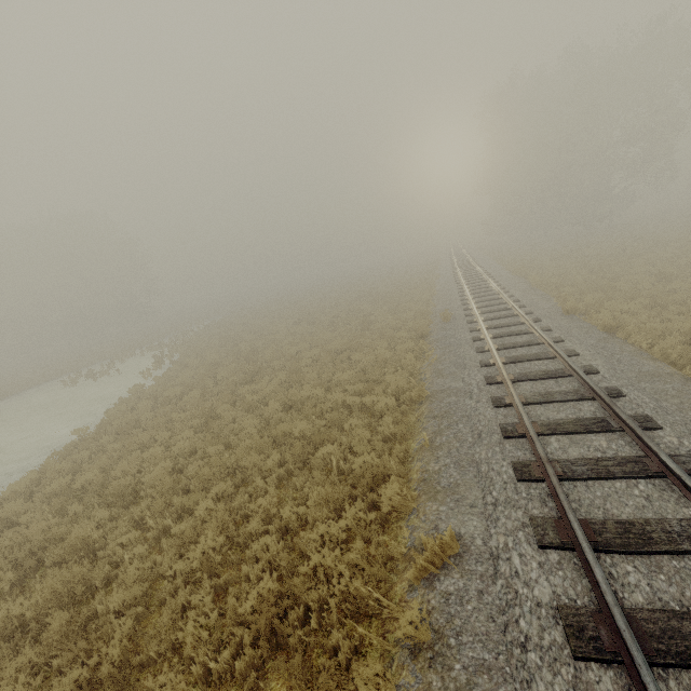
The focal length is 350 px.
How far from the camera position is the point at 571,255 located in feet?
84.6

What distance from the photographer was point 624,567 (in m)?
3.91

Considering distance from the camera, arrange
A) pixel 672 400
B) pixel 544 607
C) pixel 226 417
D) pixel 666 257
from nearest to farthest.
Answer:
1. pixel 544 607
2. pixel 672 400
3. pixel 226 417
4. pixel 666 257

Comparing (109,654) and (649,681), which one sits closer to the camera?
(649,681)

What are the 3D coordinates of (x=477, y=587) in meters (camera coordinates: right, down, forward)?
(1.62, 2.96, 4.22)

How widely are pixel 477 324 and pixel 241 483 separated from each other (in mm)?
10661

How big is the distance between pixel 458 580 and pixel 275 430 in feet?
21.2

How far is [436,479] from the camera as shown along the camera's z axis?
6.25 meters

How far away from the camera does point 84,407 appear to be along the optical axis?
64.6 feet

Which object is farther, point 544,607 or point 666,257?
point 666,257

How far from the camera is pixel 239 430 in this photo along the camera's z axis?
10.8m

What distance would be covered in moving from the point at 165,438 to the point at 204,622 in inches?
299

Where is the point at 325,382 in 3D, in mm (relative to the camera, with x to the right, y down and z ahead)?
(-741, 1381, 12812)

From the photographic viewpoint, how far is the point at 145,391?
55.1ft

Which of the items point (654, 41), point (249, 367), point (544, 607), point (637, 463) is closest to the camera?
point (544, 607)

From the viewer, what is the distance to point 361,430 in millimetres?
8492

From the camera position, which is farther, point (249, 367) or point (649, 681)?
point (249, 367)

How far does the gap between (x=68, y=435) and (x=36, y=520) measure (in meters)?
8.68

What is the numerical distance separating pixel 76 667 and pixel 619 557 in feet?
22.5

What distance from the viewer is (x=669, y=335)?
1023 cm

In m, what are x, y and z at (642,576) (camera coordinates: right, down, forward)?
(3.26, 2.53, 3.79)
